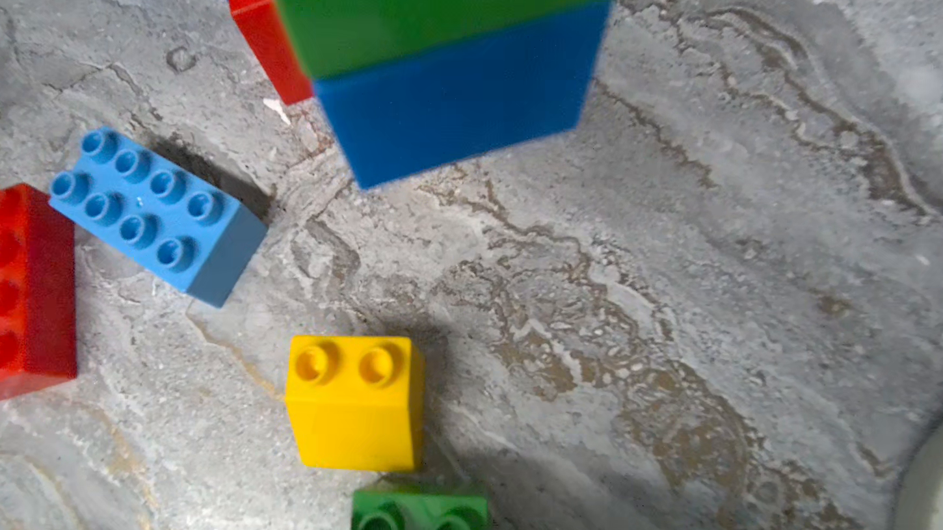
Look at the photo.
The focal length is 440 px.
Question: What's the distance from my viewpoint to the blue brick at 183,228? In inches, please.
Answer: 5.4 in.

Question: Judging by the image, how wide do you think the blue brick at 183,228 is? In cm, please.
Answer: 3.0 cm.

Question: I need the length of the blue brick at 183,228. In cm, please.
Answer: 6.6 cm.

